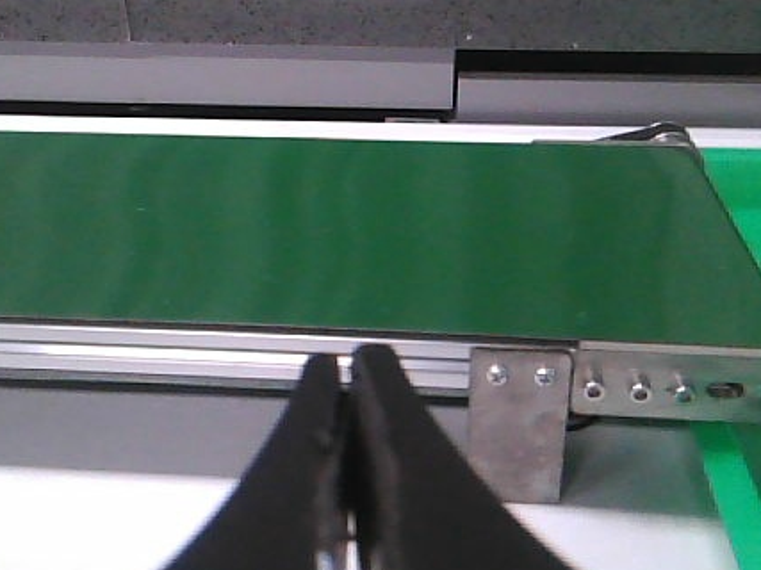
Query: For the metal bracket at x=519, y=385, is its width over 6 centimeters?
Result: no
